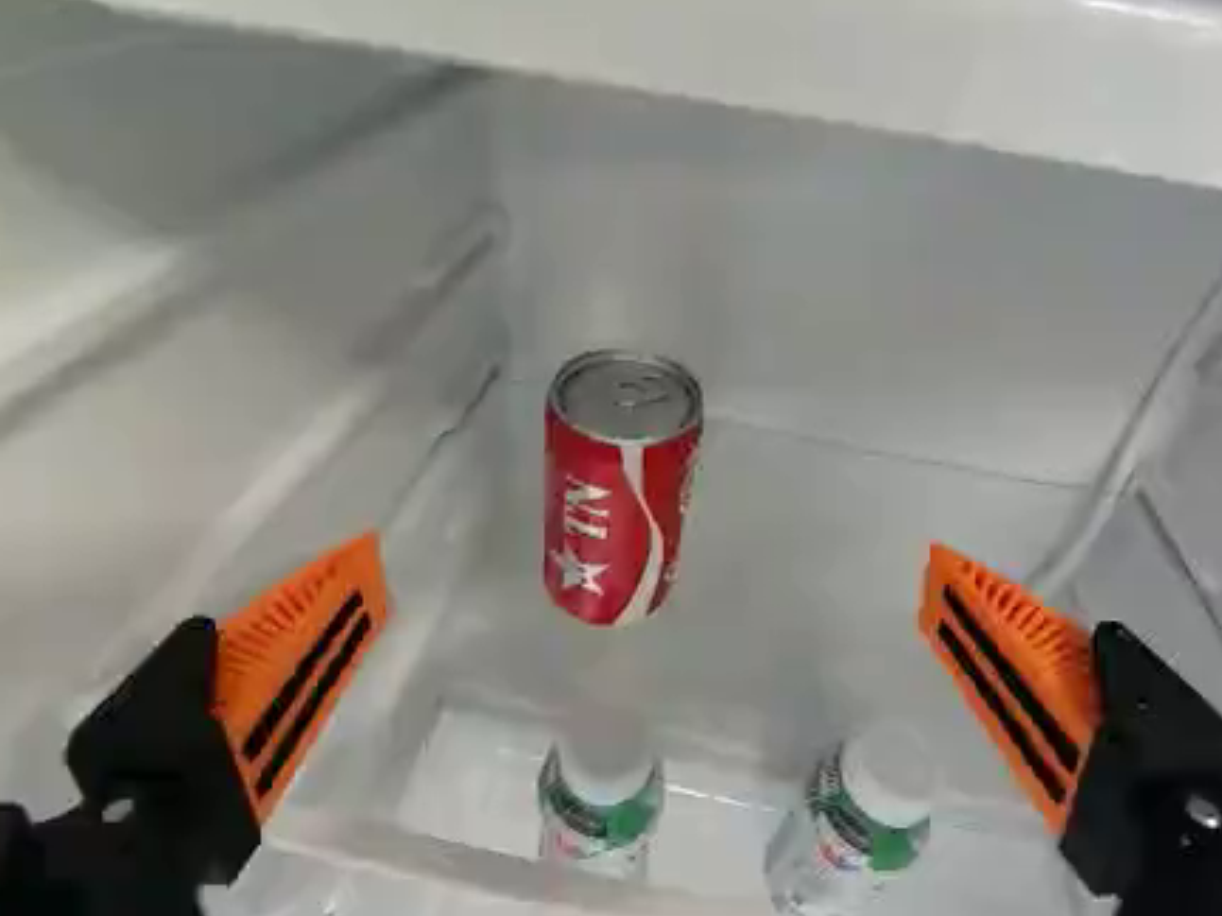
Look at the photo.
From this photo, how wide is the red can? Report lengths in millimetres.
Around 54mm
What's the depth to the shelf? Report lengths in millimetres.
Around 465mm
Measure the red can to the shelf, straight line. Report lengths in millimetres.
Around 278mm
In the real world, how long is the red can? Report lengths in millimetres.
Around 108mm
